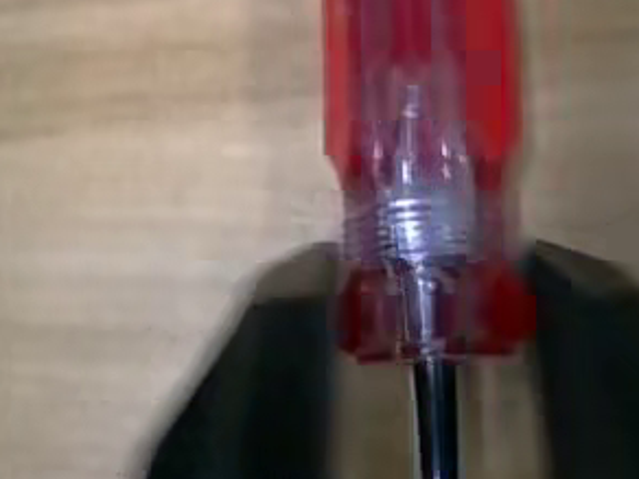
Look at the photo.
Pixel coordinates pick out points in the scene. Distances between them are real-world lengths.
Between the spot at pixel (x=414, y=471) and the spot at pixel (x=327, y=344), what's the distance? About 1 in
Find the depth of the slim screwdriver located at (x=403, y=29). About 4 in
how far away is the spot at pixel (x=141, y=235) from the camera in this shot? About 5 in
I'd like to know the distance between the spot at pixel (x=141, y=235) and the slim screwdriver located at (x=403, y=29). About 2 in
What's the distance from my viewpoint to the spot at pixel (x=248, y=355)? About 3 in
